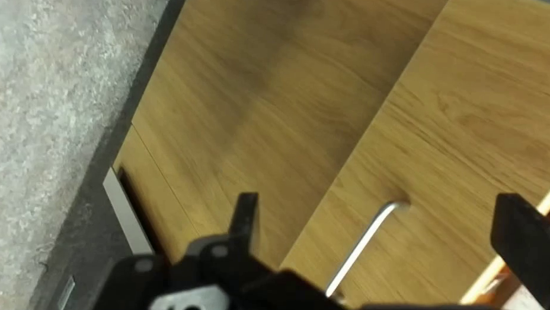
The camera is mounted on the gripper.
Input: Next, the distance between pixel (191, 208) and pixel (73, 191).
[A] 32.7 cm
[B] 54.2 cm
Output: B
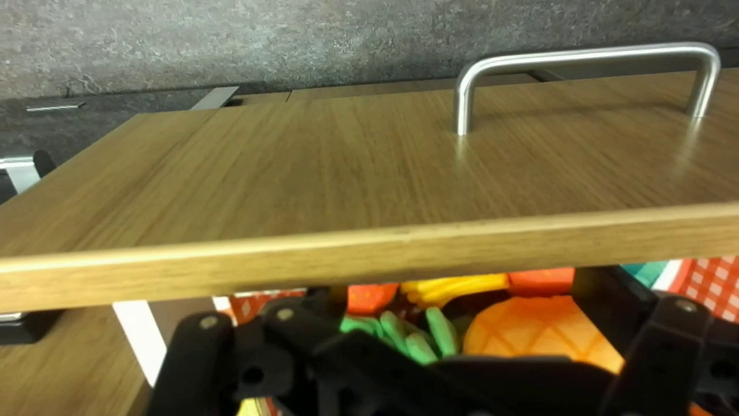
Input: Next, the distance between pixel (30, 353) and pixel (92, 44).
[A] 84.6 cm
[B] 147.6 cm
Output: A
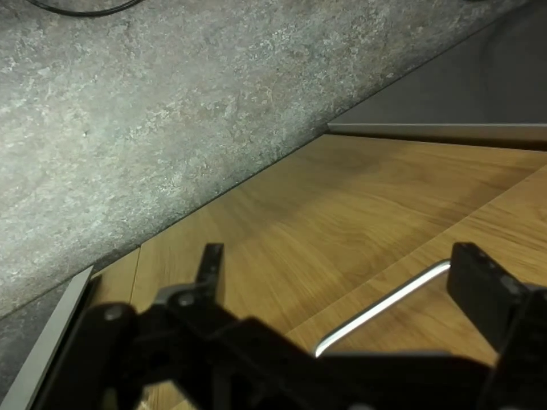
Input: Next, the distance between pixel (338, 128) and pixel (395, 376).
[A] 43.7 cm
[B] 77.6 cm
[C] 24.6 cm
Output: B
